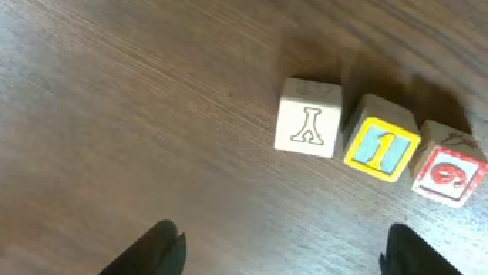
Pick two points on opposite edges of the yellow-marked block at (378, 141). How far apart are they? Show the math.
True span ~ 3.8 cm
Endpoints: (364, 171), (397, 106)
Apparent span = sqrt((397 - 364)**2 + (171 - 106)**2) = 73 px
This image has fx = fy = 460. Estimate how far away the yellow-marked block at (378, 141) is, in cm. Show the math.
Distance from the camera = focal length * true span / apparent span = 460 * 3.8 / 73 = 23.9 cm
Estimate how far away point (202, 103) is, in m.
0.267
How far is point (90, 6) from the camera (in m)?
0.253
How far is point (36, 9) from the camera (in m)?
0.257
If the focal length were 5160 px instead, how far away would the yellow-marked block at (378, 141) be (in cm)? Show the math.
Distance from the camera = focal length * true span / apparent span = 5160 * 3.8 / 73 = 268.6 cm
